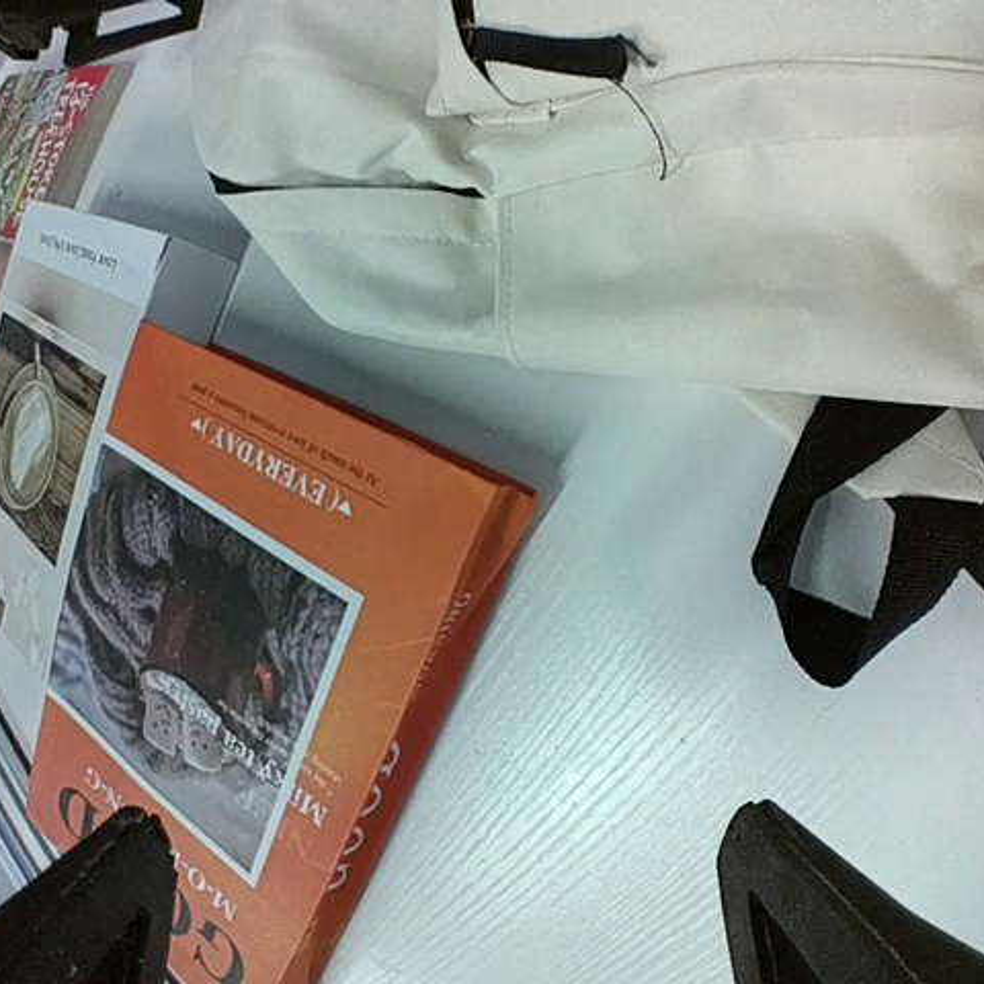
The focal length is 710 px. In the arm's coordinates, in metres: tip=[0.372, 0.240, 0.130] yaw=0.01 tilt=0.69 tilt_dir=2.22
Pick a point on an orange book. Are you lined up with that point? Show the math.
Orange book: at (242, 657)
Going straight down, the gripper lands at: (646, 682)
Offset right in the picture ≈ -0.136 m
Offset up in the picture ≈ 0.003 m
Picture right, in the arm's axes = (cos(yaw), sin(yaw)) = (cos(0.01), sin(0.01)) = (1.000, 0.010)
Picture up, in the arm's axes = (-sin(yaw), cos(yaw)) = (-0.010, 1.000)
Move = offset right · picture right + offset up · picture up = -0.136 · (1.000, 0.010) + 0.003 · (-0.010, 1.000) = (-0.136, 0.002) m
New position = tip + move = (0.372, 0.240) + (-0.136, 0.002) = (0.236, 0.242) m
Length of the move = √((-0.136)² + 0.002²) = 0.136 m
Lined up (within 0.02 m)? 0.136 ≥ 0.02, so no
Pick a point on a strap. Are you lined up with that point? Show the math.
Strap: at (921, 564)
Going straight down, the gripper lands at: (646, 682)
Offset right in the picture ≈ 0.083 m
Offset up in the picture ≈ 0.036 m
Picture right, in the arm's axes = (cos(yaw), sin(yaw)) = (cos(0.01), sin(0.01)) = (1.000, 0.010)
Picture up, in the arm's axes = (-sin(yaw), cos(yaw)) = (-0.010, 1.000)
Move = offset right · picture right + offset up · picture up = 0.083 · (1.000, 0.010) + 0.036 · (-0.010, 1.000) = (0.083, 0.037) m
New position = tip + move = (0.372, 0.240) + (0.083, 0.037) = (0.455, 0.277) m
Length of the move = √(0.083² + 0.037²) = 0.091 m
Lined up (within 0.02 m)? 0.091 ≥ 0.02, so no
